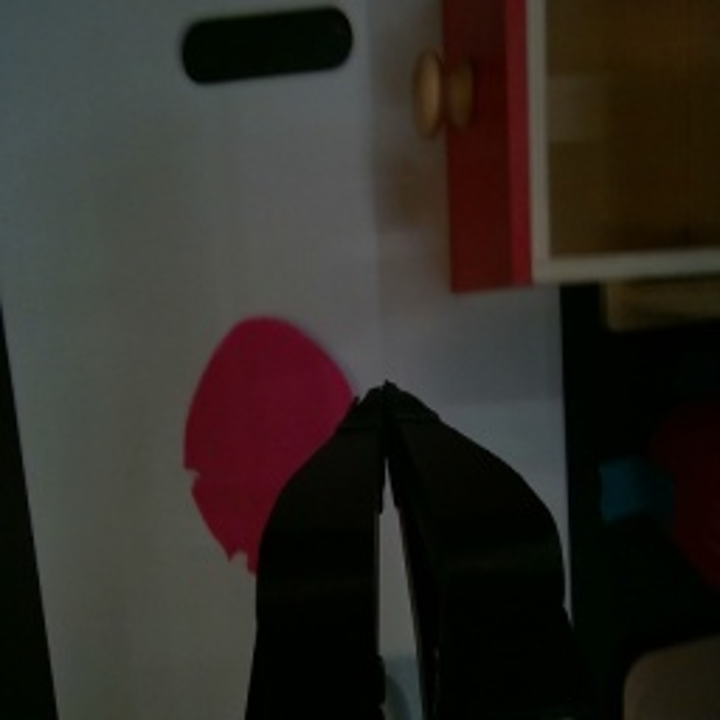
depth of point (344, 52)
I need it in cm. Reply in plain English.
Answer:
Relative to the camera, point (344, 52) sits at a depth of 23 cm.
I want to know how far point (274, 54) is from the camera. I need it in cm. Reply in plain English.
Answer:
Along the camera's viewing axis, point (274, 54) is 23 cm out.
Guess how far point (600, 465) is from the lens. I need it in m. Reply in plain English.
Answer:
Point (600, 465) appears at a camera distance of 0.24 m.
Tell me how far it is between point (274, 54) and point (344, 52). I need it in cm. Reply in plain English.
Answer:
distance from point (274, 54) to point (344, 52) is roughly 4 cm
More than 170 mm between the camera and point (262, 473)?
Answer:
Yep
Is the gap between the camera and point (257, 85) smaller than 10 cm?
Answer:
Nope
